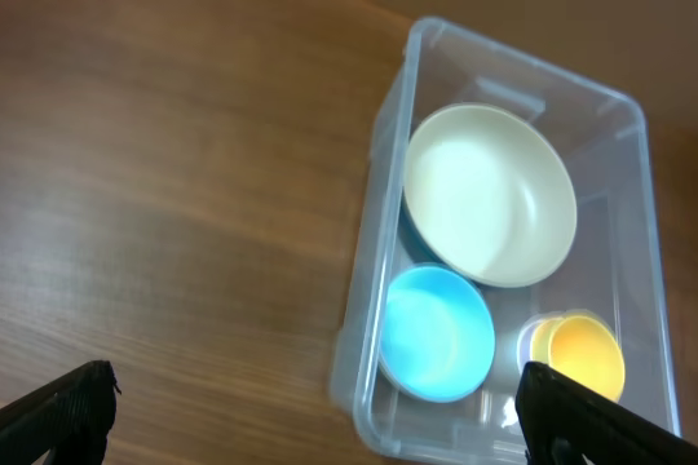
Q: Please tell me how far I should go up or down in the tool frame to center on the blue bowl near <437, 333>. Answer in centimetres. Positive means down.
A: 20.0
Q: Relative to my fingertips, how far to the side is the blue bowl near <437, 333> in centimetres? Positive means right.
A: 11.9
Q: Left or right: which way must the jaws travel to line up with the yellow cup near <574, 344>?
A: right
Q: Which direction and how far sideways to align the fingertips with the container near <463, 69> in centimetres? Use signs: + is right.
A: 15.2
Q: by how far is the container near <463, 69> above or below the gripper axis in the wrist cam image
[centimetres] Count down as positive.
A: -3.4
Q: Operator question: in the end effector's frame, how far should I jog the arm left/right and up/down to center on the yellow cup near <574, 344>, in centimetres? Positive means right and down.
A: [21.6, 16.6]
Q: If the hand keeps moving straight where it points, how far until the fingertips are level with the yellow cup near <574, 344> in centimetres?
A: 20.3
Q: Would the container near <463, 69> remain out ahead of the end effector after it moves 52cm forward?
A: no
